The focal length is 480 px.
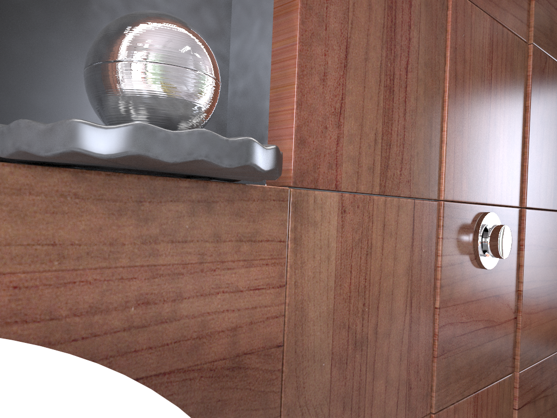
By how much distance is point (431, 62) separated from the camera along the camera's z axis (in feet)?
2.26

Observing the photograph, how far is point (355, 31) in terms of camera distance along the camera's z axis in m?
0.57

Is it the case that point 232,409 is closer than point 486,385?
Yes

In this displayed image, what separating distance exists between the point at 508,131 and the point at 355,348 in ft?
1.77

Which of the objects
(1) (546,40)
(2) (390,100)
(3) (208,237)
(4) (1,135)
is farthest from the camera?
(1) (546,40)

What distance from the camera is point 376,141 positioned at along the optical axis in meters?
0.60

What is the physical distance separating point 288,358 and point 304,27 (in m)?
0.35

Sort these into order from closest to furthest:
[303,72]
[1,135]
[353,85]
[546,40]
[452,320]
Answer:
[1,135], [303,72], [353,85], [452,320], [546,40]

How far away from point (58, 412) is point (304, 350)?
14.6 inches

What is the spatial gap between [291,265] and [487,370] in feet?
1.76

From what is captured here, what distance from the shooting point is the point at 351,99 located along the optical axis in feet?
1.86

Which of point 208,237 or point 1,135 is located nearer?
point 1,135

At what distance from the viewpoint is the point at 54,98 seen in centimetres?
45

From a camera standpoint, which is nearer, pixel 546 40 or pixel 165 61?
pixel 165 61

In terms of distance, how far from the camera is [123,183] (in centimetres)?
37

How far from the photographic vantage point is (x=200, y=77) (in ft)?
1.14

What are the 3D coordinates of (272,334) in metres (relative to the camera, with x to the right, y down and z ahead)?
(-0.01, 0.13, 0.49)

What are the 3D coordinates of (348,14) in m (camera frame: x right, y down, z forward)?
(0.08, -0.22, 0.56)

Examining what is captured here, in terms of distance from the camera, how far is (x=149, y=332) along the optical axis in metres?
0.39

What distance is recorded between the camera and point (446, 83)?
2.36 ft

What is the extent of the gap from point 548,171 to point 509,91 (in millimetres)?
238

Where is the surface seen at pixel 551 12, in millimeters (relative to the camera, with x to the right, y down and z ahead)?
(567, -407, 1001)

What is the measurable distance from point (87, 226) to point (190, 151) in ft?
0.39
